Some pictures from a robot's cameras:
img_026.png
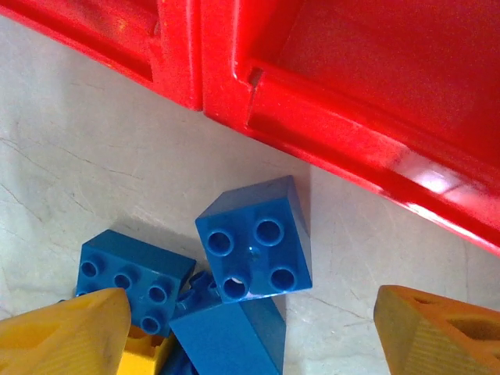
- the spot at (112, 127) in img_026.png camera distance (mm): 139
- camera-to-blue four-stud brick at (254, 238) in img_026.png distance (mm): 98
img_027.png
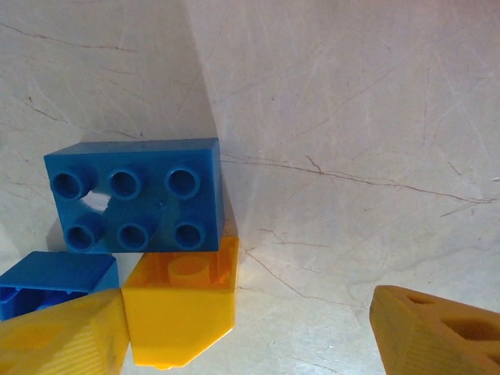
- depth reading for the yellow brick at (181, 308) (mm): 84
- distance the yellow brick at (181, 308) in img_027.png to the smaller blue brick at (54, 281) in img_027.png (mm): 46
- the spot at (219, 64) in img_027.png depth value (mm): 93
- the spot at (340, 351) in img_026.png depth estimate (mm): 145
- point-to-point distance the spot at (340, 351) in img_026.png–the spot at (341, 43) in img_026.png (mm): 135
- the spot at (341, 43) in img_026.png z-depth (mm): 113
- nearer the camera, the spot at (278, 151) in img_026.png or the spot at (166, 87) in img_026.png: spot at (166, 87) in img_026.png
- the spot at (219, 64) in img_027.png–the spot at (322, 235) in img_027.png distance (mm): 68
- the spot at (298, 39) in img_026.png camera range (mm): 115
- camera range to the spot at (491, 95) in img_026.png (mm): 108
